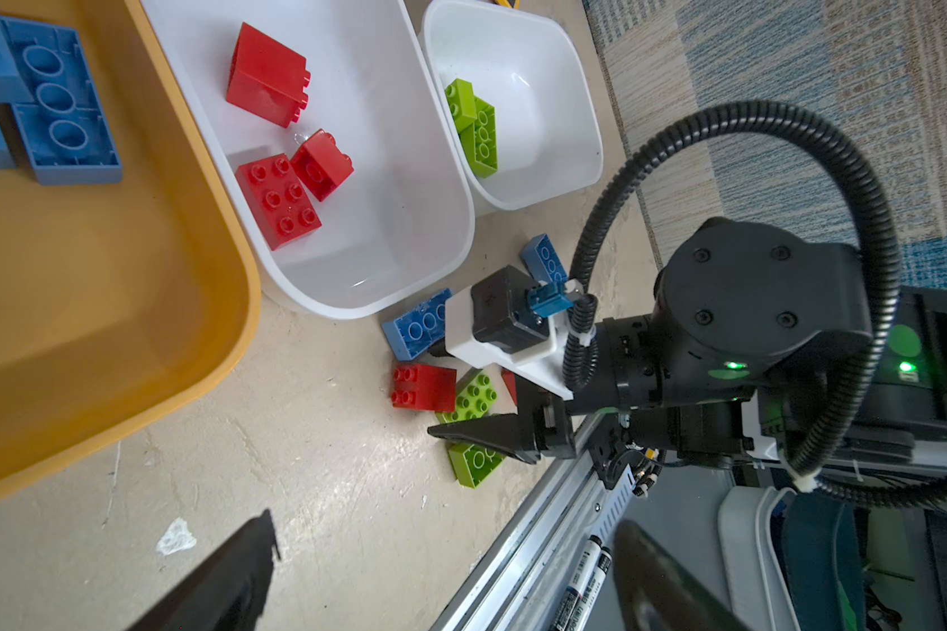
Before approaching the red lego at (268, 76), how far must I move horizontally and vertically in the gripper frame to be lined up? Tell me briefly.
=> Move 10.3 centimetres to the left and 11.2 centimetres up.
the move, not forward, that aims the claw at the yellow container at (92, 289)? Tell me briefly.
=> Translate 17.7 centimetres to the left and 1.7 centimetres up.
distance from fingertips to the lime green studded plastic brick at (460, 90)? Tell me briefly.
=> 35.0 centimetres away.
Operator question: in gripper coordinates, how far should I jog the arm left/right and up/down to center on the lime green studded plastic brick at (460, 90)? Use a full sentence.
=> The gripper should go 2.0 centimetres to the right and 11.3 centimetres up.
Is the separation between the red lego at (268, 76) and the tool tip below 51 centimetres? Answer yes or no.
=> Yes.
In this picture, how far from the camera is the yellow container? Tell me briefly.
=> Approximately 19.3 centimetres.
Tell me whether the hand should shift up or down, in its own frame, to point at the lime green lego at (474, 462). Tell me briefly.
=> Go down.
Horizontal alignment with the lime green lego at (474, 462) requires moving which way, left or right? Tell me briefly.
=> The answer is right.
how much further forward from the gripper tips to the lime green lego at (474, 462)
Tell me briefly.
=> Roughly 17.6 centimetres.
